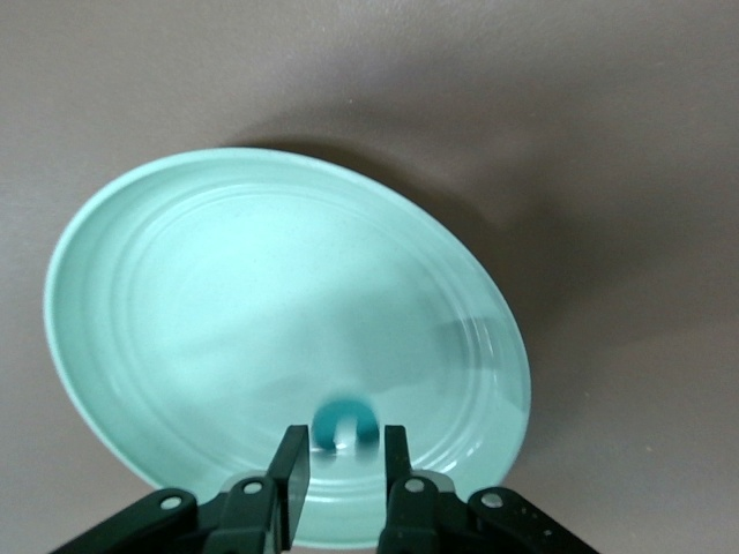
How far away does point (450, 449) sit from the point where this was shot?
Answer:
7.7 inches.
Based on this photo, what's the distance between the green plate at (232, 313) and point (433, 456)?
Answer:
4.3 inches.
